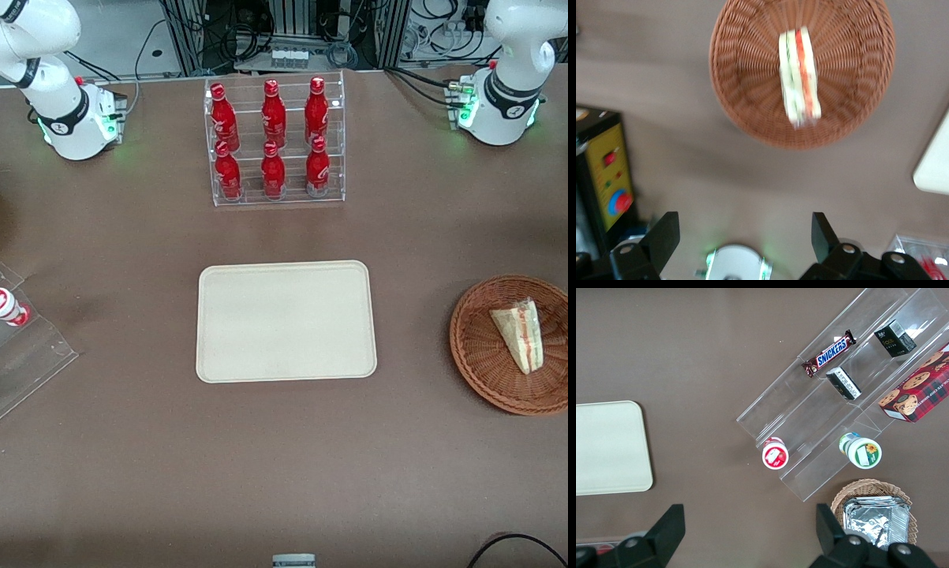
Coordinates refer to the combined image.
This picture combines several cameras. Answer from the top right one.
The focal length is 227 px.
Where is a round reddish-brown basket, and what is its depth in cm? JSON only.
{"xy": [745, 76], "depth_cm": 42.3}
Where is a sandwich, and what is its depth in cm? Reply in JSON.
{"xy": [799, 76], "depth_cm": 34.4}
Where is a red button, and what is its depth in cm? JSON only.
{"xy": [624, 202], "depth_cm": 52.0}
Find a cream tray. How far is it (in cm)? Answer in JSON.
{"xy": [934, 162], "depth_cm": 47.1}
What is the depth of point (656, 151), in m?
0.527
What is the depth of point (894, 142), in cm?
46.2
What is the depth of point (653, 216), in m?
0.628
